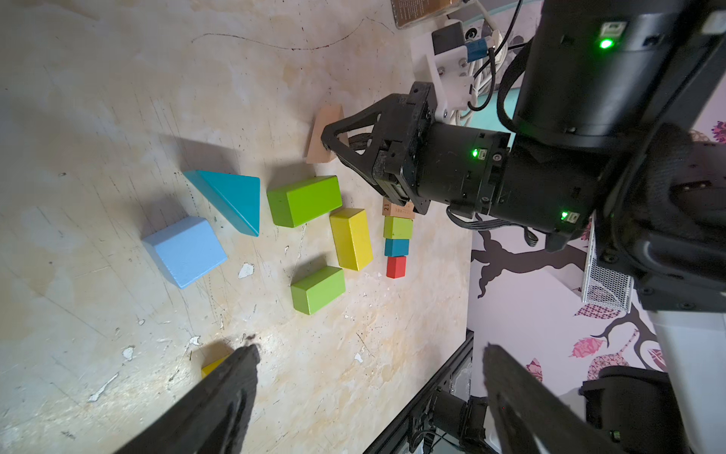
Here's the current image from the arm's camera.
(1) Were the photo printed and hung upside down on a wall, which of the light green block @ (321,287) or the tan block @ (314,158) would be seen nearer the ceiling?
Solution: the light green block
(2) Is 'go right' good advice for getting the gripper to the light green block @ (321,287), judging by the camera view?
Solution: no
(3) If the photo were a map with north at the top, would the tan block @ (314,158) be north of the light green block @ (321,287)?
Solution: yes
